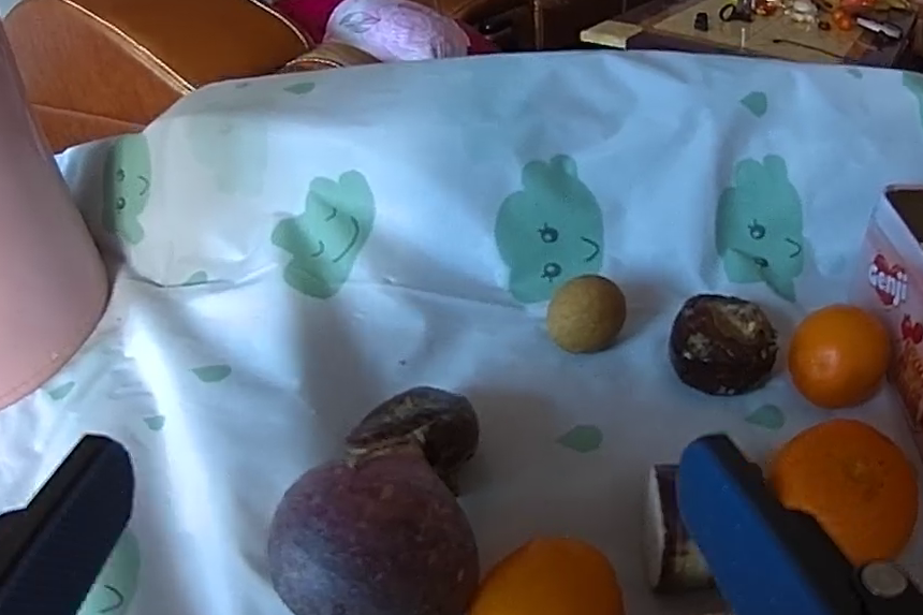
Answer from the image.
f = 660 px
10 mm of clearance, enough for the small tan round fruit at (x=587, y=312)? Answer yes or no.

No

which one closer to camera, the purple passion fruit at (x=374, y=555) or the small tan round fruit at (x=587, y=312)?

The purple passion fruit, it seems.

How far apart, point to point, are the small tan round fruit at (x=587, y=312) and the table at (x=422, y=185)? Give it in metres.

I'd say 0.093 m.

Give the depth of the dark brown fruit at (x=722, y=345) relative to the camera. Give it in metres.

0.193 m from the camera.

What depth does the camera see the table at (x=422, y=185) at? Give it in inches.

Around 10.7 in.

